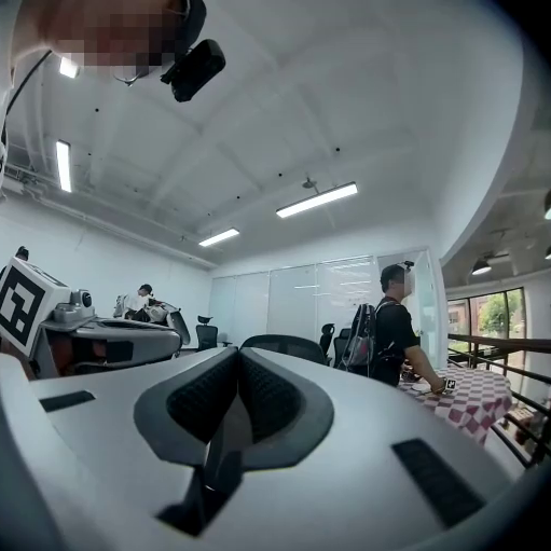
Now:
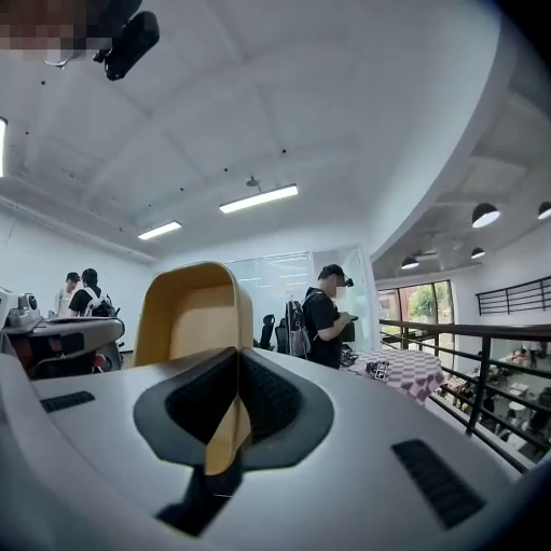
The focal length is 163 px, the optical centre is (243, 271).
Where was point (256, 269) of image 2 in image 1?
[315, 275]
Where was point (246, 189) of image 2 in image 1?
[302, 191]
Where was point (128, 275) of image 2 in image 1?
[190, 280]
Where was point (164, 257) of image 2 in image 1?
[224, 263]
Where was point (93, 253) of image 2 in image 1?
[157, 259]
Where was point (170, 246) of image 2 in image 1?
[230, 252]
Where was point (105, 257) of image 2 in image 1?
[168, 262]
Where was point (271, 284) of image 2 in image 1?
[331, 291]
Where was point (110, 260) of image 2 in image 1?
[173, 266]
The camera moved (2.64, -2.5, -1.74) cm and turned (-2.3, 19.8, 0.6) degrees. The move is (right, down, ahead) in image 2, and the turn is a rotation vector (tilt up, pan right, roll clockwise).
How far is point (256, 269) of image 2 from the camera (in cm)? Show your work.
Match in image 1: (315, 275)
Lens distortion: small
Without the rotation = (315, 275) rotated by (2.3, -19.8, -0.6) degrees = (254, 268)
Parallax in x = 254 − 256 = -2 px, too small to triangulate
Depth ≈ 332.8 cm
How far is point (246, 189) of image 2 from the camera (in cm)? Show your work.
Match in image 1: (302, 191)
Lens distortion: too large to triangulate
Depth ≈ 295.1 cm
